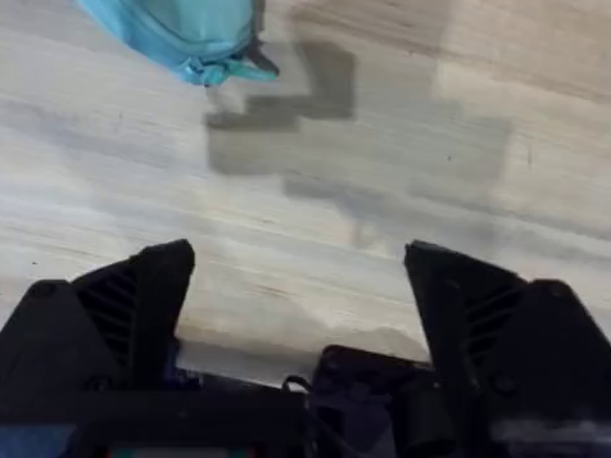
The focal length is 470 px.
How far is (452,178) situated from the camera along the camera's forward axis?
0.316 m

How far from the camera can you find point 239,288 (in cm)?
37.3

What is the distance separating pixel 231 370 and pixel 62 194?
0.686 feet

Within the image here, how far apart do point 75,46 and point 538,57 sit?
27.2cm

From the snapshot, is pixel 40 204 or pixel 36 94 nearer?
pixel 36 94

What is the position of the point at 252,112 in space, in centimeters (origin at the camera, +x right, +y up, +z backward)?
(-3.4, 7.4, -29.5)

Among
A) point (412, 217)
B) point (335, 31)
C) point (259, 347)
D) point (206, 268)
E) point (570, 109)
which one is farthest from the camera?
point (259, 347)

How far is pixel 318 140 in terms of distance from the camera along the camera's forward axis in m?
0.304

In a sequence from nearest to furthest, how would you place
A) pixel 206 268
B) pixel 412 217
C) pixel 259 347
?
pixel 412 217
pixel 206 268
pixel 259 347

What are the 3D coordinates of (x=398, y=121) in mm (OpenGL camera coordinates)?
(58, 68, -295)

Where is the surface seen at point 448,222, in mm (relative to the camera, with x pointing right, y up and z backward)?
(101, 5, -334)

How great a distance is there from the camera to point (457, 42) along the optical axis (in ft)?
0.882

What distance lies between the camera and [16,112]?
11.78 inches

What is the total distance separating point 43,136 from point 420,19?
9.82 inches

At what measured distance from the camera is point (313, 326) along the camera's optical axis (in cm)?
39.3

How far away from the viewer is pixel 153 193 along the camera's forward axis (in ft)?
1.078

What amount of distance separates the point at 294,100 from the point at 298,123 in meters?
0.015

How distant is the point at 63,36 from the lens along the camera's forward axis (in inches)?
10.74

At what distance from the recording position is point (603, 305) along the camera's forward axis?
0.371m

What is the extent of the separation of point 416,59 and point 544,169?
116 millimetres

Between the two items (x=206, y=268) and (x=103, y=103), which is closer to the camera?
(x=103, y=103)

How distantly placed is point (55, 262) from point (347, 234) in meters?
0.228

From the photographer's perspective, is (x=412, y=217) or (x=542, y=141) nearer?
(x=542, y=141)
